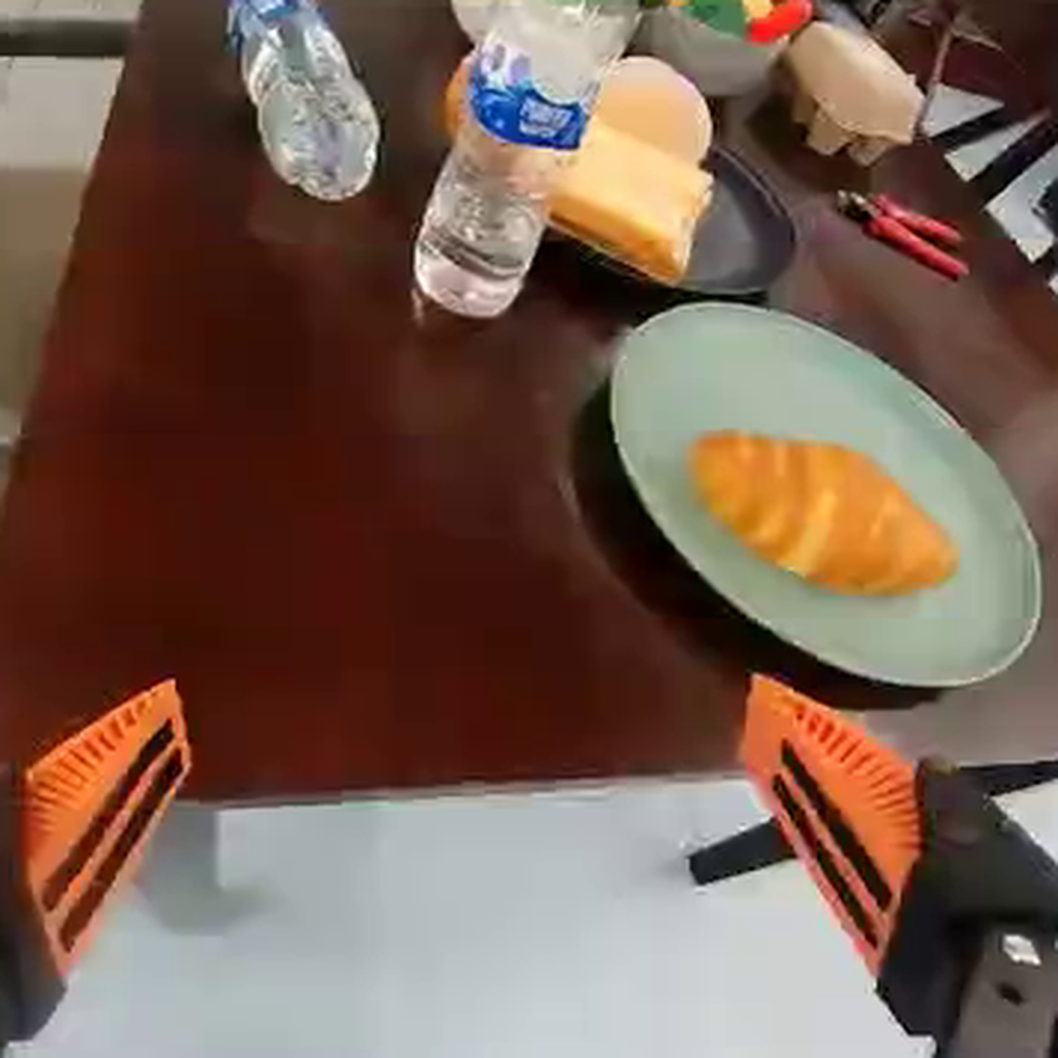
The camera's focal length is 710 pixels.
In mm, what is the displacement from the camera's optical center to the croissant? Use the axes x right, y down, z forward.
Answer: (169, -17, 335)
